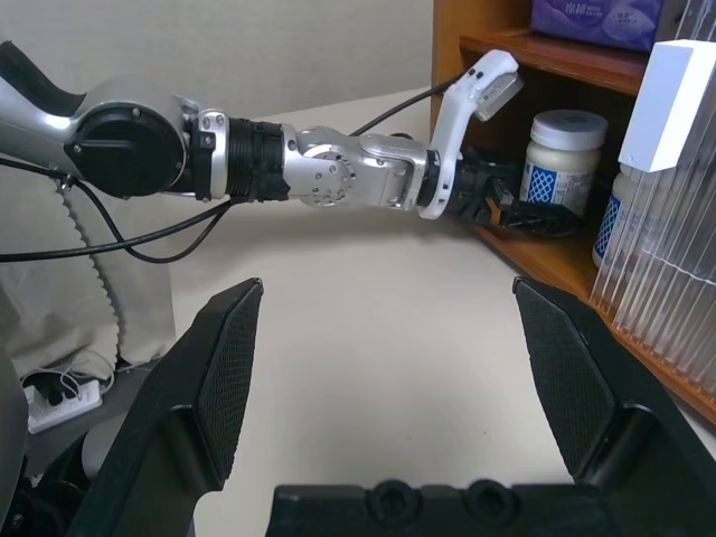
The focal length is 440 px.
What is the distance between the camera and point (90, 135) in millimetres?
251

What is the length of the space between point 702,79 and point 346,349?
9.60 inches

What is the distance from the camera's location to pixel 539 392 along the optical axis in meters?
0.096

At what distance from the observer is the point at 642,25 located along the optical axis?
10.02 inches

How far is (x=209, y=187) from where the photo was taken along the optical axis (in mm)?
301

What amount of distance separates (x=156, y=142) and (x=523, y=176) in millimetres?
264

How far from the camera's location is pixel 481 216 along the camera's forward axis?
0.348m

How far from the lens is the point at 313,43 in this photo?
915 mm

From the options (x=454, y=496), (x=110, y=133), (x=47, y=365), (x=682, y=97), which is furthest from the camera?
(x=47, y=365)

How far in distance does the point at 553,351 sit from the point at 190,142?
262mm

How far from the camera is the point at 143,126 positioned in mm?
252

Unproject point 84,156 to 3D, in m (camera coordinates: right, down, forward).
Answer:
(-0.157, -0.065, 0.257)

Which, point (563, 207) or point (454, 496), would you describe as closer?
point (454, 496)

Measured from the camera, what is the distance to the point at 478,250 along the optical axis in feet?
1.301

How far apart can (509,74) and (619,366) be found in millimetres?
281

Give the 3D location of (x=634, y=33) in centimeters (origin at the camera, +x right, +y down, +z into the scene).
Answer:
(16.9, -14.0, 25.9)

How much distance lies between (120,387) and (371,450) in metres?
1.007

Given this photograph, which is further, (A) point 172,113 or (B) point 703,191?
(A) point 172,113

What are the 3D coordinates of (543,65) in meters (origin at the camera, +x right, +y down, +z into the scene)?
(0.122, -0.128, 0.278)

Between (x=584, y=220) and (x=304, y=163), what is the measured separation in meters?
0.238

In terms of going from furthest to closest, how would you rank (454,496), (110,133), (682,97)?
(110,133) → (682,97) → (454,496)

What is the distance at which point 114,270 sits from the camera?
3.359ft
